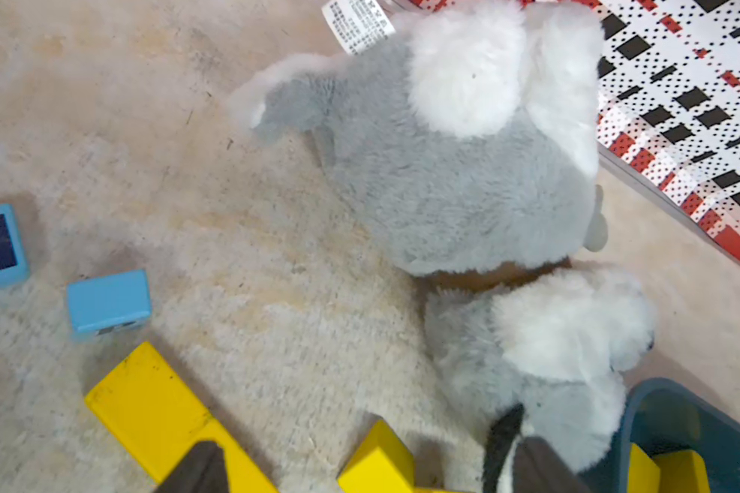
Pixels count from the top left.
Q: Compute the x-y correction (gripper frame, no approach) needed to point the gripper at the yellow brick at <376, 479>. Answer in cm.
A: right: 0.5 centimetres / down: 14.5 centimetres
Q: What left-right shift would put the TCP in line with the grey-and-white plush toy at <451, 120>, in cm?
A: right: 3.9 centimetres
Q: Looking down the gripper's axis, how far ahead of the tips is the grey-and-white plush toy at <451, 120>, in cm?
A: approximately 15.6 centimetres
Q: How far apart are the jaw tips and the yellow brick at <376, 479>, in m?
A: approximately 0.173 metres
